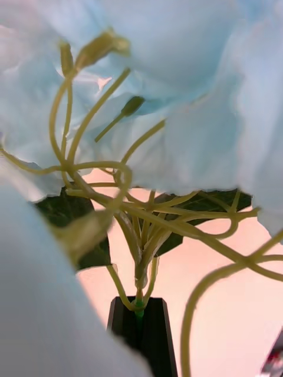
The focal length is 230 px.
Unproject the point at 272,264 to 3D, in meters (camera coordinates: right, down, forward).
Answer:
(0.194, 0.112, 0.337)

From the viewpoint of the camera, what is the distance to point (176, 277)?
0.30 metres

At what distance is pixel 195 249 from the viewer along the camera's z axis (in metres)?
0.31

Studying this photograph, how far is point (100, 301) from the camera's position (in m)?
0.28

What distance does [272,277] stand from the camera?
0.34 meters

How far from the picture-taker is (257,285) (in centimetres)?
33.4

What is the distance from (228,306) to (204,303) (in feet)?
0.13

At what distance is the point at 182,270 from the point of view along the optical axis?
0.30 meters

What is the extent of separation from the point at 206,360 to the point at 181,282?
0.12 m

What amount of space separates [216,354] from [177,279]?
0.430 feet

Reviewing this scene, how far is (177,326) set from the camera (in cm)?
30.8

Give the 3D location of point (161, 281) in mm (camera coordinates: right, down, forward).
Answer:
(27, 120, 298)

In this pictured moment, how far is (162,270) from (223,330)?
0.13m

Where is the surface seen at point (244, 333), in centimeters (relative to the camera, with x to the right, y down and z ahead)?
(15.2, 21.2, 33.4)

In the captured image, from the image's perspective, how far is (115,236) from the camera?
284 millimetres

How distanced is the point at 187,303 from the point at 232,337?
9.4 centimetres

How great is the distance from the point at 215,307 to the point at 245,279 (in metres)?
0.06

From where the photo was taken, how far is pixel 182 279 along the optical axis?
12.01 inches
